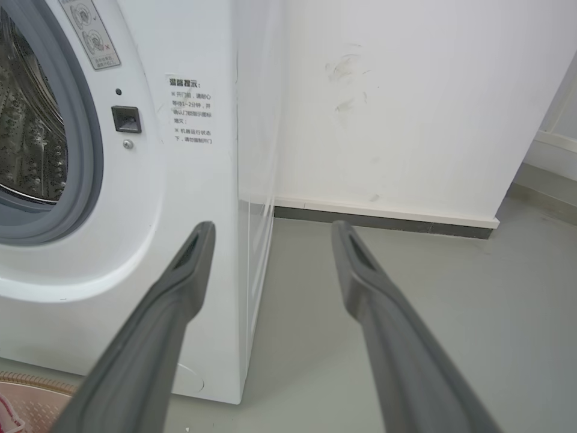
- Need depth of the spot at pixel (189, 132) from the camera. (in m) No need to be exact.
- approximately 0.23 metres
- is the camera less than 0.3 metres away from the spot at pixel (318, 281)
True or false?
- false
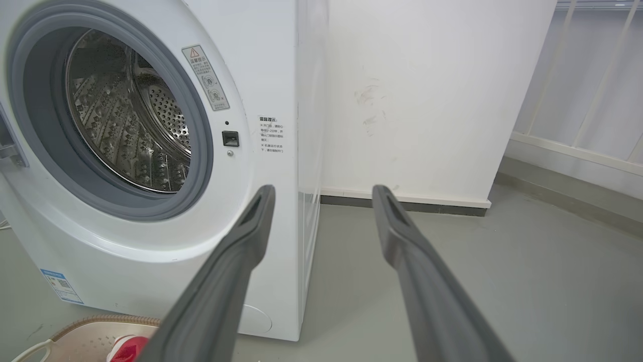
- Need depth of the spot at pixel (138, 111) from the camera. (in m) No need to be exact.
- approximately 0.69 metres
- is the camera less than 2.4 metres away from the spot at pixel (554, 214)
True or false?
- true
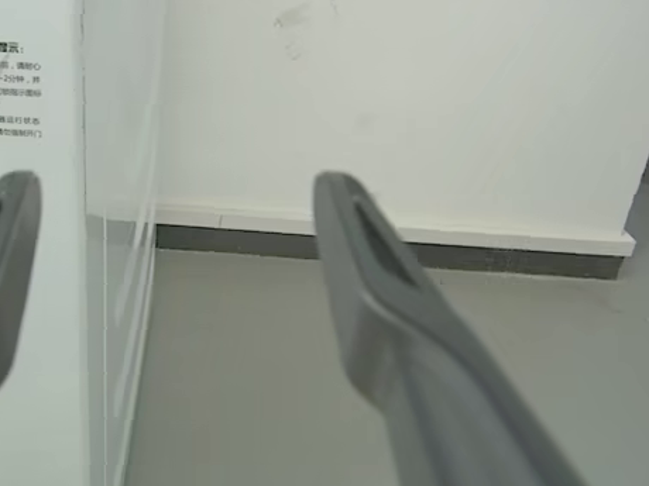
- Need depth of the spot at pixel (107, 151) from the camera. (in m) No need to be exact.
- approximately 0.39 metres
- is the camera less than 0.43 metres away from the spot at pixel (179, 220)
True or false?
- false
